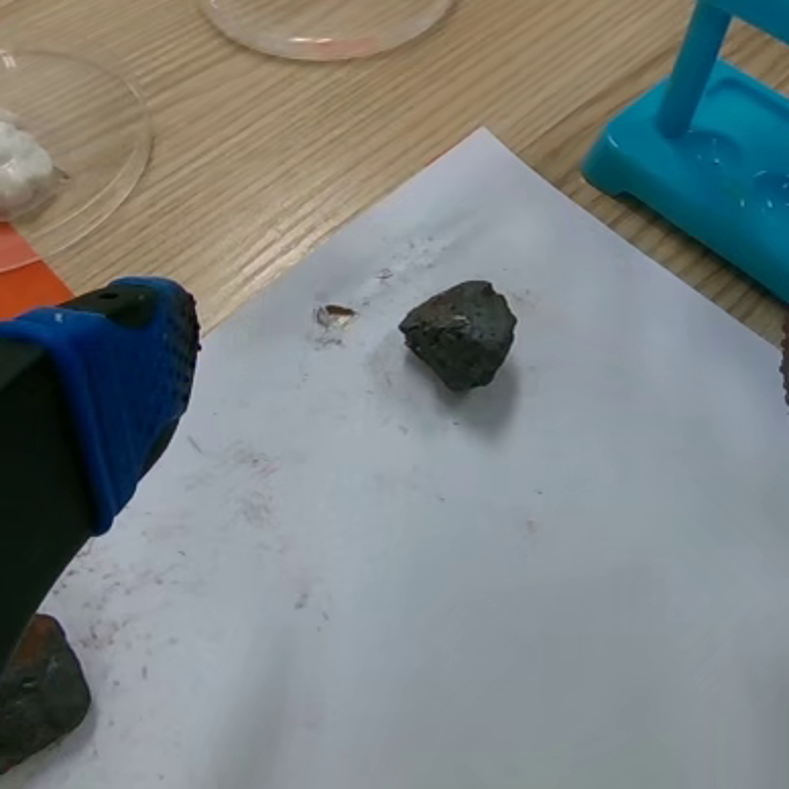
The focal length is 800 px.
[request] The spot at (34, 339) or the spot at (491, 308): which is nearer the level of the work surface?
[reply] spot at (491, 308)
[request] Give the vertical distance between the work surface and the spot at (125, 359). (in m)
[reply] 0.085
